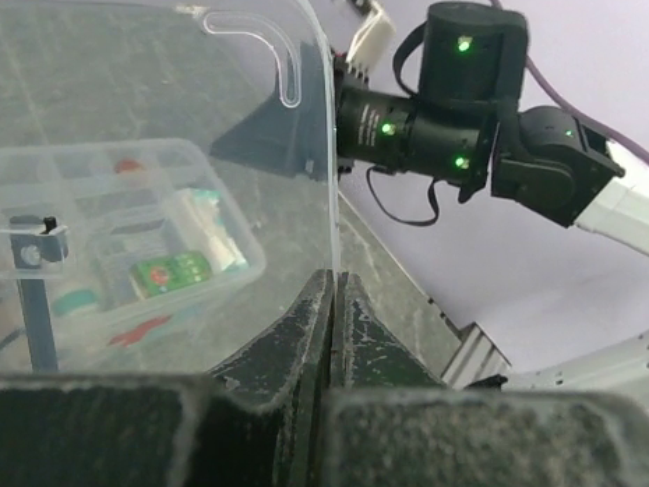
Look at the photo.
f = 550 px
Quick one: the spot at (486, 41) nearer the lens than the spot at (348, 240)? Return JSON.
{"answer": true}
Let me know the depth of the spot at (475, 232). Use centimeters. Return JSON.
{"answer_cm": 84.2}
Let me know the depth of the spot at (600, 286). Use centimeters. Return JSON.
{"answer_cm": 76.7}
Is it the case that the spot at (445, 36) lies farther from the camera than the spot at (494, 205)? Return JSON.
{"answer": false}
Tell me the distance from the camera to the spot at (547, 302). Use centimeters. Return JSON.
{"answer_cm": 81.7}
